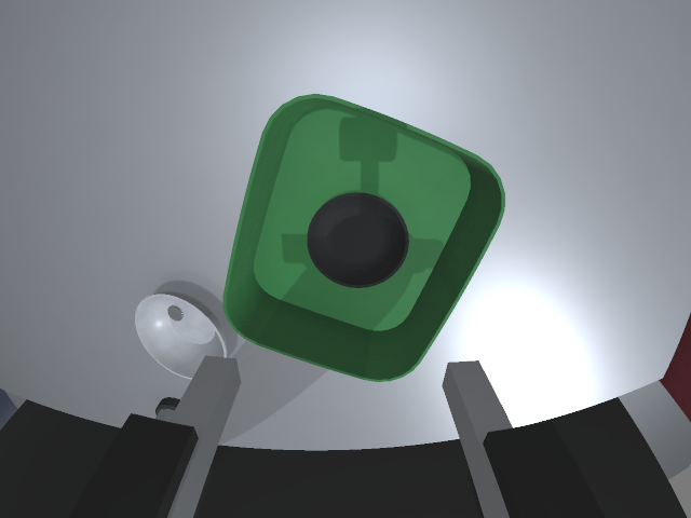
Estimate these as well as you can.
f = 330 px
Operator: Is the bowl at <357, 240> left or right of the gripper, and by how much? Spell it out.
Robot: right twelve millimetres
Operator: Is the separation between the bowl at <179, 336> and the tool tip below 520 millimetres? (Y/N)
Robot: Y
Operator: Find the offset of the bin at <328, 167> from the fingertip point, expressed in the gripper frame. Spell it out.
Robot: left thirteen millimetres, up sixty-four millimetres, forward one hundred eighty-five millimetres
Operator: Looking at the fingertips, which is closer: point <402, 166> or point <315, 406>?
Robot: point <402, 166>
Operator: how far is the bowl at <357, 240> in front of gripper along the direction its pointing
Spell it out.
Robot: one hundred eighty-three millimetres
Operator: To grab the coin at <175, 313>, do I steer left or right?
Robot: left
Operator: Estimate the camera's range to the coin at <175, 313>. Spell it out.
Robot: three hundred forty-seven millimetres
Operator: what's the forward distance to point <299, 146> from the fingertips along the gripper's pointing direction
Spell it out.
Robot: one hundred eighty-six millimetres
